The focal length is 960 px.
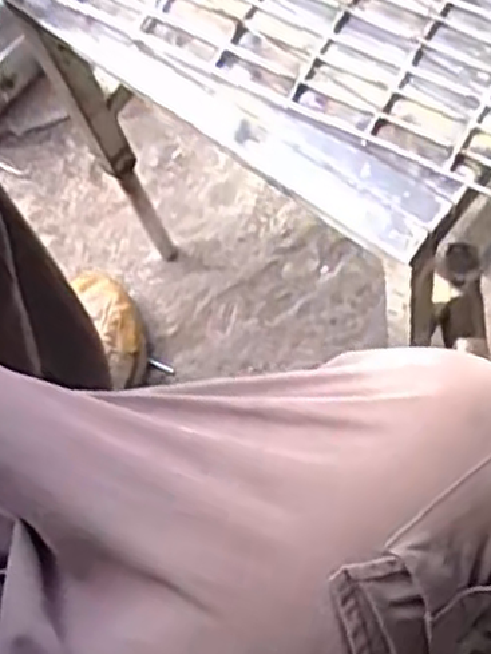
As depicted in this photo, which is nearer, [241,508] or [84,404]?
[241,508]

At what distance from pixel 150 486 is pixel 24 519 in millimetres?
78

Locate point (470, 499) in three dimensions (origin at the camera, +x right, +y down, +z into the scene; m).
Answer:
(0.099, 0.076, 0.410)

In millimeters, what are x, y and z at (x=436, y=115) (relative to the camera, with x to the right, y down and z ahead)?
(117, -126, 597)

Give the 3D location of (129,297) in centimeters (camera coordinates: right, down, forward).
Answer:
(-11.5, -2.6, 101.1)

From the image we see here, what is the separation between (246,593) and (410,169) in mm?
292

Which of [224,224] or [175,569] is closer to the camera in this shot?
[175,569]

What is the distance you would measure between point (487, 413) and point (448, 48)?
0.286 meters

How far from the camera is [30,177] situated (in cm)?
111.0

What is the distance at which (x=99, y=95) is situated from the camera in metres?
0.799

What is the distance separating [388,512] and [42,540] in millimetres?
178

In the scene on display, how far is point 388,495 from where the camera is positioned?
1.358 ft

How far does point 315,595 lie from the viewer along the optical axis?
408 mm

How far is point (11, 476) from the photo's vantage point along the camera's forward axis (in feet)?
1.524

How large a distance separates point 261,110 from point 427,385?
0.842ft

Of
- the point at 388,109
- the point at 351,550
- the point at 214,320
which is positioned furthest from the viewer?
the point at 214,320

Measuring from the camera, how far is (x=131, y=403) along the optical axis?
49.0 cm

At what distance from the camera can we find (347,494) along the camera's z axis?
1.379ft

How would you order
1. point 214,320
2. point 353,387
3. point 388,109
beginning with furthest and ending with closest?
1. point 214,320
2. point 388,109
3. point 353,387

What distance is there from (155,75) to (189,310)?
1.272 ft

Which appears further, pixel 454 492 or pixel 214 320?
pixel 214 320

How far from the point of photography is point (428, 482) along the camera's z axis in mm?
413

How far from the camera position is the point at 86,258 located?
105.0cm
